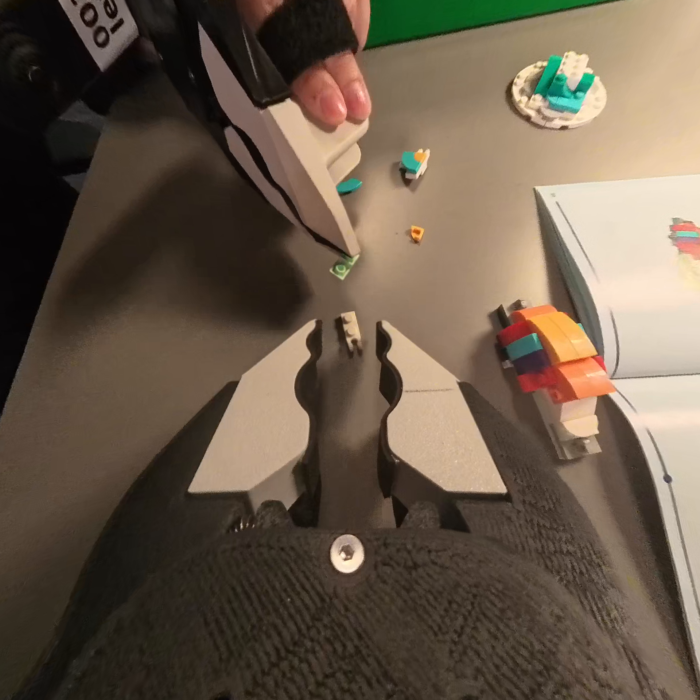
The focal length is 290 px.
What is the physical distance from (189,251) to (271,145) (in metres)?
0.095

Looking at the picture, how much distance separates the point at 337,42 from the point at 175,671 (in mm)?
187

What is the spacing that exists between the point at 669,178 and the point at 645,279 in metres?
0.093

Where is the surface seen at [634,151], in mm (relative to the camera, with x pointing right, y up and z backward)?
(188, 131, -194)

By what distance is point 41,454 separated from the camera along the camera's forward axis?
0.148 metres

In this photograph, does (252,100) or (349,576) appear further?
(252,100)

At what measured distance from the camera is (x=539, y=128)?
20.4 cm

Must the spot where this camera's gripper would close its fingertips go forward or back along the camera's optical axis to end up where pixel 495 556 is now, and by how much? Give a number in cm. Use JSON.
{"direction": "back", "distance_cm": 10.4}

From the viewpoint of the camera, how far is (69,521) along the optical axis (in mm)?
138

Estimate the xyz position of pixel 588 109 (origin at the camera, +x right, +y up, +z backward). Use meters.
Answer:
(0.165, 0.166, -0.203)

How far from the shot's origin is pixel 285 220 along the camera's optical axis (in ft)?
0.616

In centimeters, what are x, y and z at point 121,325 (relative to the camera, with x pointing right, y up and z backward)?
(-13.1, 1.4, -16.9)

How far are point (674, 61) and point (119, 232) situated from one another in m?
0.416

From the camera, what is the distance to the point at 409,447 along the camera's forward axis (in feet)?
0.241

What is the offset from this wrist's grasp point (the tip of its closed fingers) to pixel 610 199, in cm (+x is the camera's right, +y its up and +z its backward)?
(15.9, 7.8, -2.6)

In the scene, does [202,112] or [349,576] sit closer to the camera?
[349,576]

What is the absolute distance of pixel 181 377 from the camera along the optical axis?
0.518 feet

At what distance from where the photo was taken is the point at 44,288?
0.189 m

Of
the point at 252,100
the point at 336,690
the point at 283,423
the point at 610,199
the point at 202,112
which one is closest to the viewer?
the point at 336,690

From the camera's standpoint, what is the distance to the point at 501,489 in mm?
64

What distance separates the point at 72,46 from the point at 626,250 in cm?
28.6

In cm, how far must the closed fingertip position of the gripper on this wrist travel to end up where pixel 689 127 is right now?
27.3

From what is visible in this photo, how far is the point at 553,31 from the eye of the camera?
0.235 metres

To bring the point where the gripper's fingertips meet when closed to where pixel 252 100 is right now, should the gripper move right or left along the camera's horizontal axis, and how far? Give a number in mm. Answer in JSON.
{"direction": "left", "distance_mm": 37}

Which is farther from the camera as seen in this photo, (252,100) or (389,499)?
(389,499)

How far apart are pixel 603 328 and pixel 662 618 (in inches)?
4.79

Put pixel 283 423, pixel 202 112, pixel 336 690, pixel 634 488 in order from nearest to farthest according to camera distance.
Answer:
pixel 336 690
pixel 283 423
pixel 634 488
pixel 202 112
